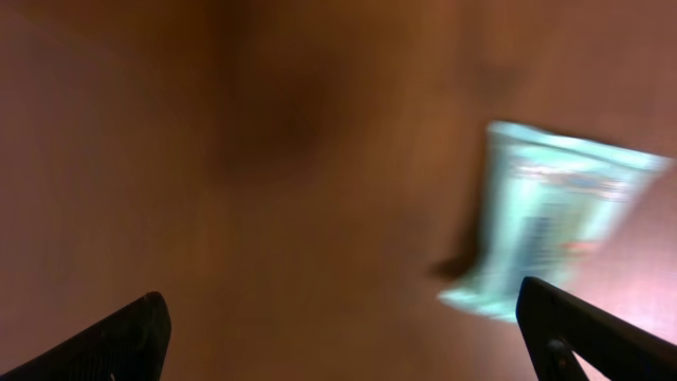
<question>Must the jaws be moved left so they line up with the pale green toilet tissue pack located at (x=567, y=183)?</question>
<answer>No.</answer>
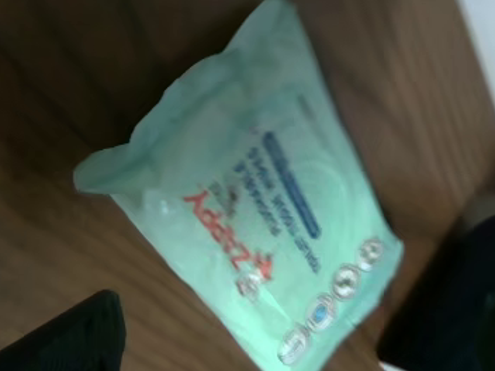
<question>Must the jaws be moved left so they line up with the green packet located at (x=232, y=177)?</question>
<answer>Yes.</answer>
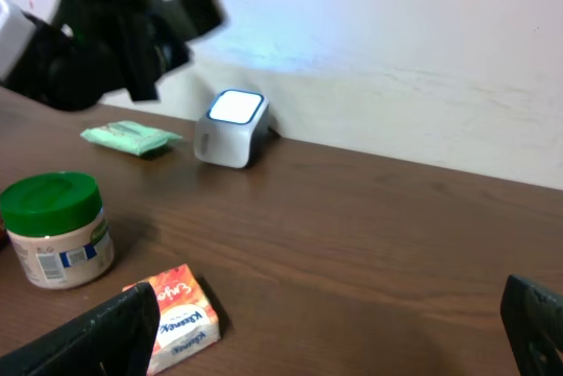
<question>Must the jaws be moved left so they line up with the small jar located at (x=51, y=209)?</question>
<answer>Yes.</answer>
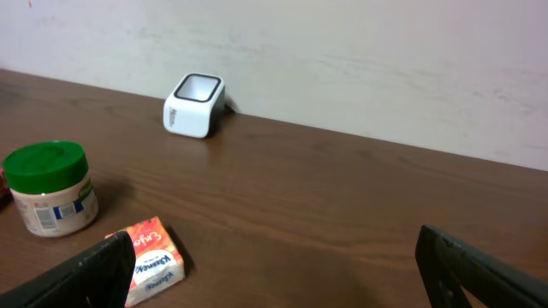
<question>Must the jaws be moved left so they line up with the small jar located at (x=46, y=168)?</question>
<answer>Yes.</answer>
